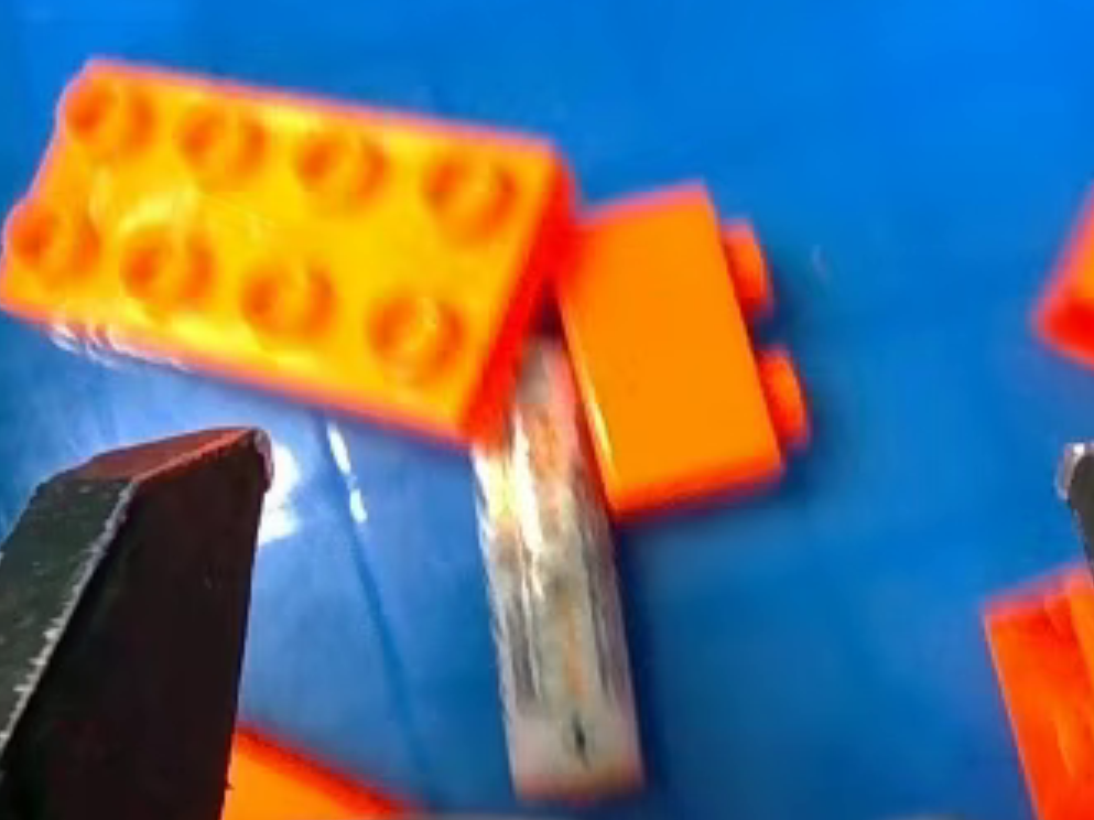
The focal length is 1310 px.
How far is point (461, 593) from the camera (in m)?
0.140
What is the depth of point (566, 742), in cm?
12.1
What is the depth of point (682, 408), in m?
0.128
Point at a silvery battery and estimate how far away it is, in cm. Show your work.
Pixel: (540, 504)
Edge pixels: (522, 360), (580, 796)
Apparent span = sqrt((580 - 522)^2 + (796 - 360)^2) = 440 px
Real span ≈ 4.2 cm
Depth = focal length * real span / apparent span = 1310 * 4.2 / 440 = 12.5 cm
